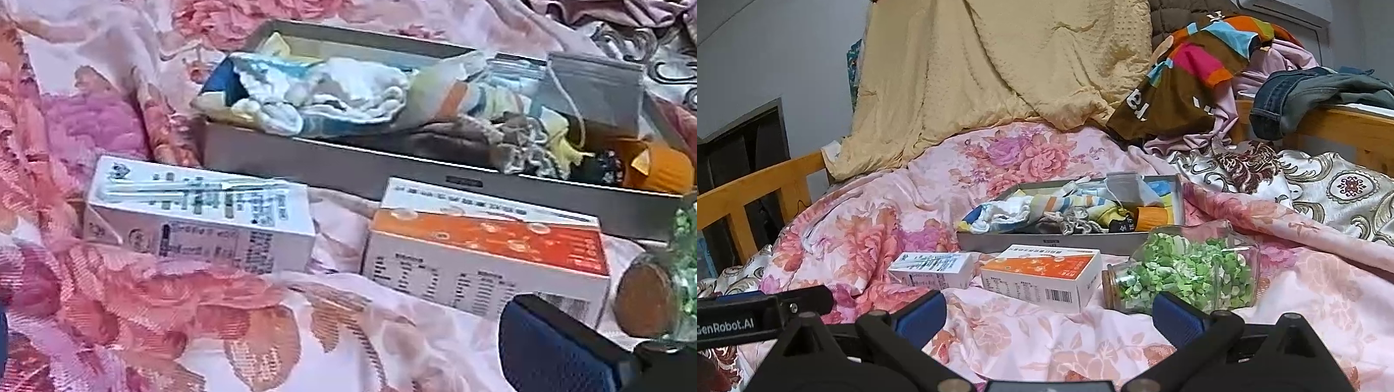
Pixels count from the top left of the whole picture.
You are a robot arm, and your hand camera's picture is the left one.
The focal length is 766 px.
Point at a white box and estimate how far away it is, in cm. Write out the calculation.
Pixel: (200, 217)
Opposite edges: (87, 200), (314, 234)
Span in the image = √((314 − 87)² + (234 − 200)²) = 230 px
Actual span ≈ 11.2 cm
Distance from the camera = focal length × actual span ÷ span in the image = 766 × 11.2 ÷ 230 = 37.3 cm
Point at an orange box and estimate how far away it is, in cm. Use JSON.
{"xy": [485, 255], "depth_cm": 36.4}
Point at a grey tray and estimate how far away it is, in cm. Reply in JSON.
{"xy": [246, 142], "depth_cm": 48.7}
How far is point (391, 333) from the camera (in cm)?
29.3
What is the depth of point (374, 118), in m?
0.50
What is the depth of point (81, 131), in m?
0.48
